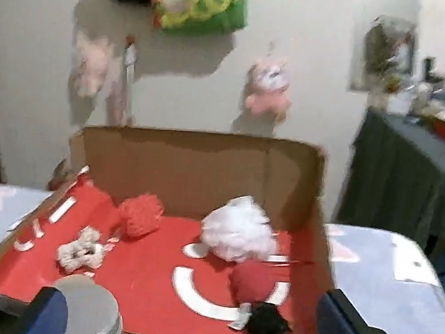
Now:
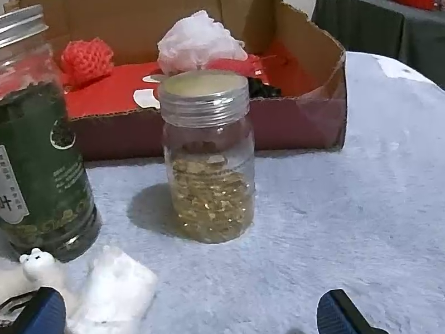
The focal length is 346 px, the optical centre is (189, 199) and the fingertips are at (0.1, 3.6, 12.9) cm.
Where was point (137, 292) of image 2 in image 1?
out of view
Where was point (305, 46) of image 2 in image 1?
[320, 266]
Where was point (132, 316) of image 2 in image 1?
out of view
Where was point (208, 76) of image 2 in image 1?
out of view
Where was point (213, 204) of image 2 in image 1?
out of view
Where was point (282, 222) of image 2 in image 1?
out of view
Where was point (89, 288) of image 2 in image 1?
out of view
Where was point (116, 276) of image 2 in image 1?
out of view
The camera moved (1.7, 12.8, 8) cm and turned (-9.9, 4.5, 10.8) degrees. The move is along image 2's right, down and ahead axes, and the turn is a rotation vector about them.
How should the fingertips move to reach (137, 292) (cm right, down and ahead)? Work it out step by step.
Same point in image 1: out of view, so can't triangulate
Depth by eye: about 13.7 cm
Right of the camera = (x - centre x) * depth / focal length = (137 - 189) * 13.7 / 346 = -2.1 cm
Down from the camera = (y - centre y) * depth / focal length = (292 - 199) * 13.7 / 346 = 3.7 cm
Offset = (right, down, depth) - fingertips = (-2.1, 3.7, 13.7) - (0.1, 3.6, 12.9) = (-2.2, 0.1, 0.8) cm
Between the fingers? maybe
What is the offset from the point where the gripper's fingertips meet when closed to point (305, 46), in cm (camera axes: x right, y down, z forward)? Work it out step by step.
Same point in image 1: (320, 266)
Lens distortion: too large to triangulate
Depth by eye: about 27.1 cm
Right of the camera: about 10.2 cm
Down from the camera: about -13.5 cm
Offset = (right, down, depth) - fingertips = (10.2, -13.5, 27.1) - (0.1, 3.6, 12.9) = (10.1, -17.1, 14.2) cm
Between the fingers? no
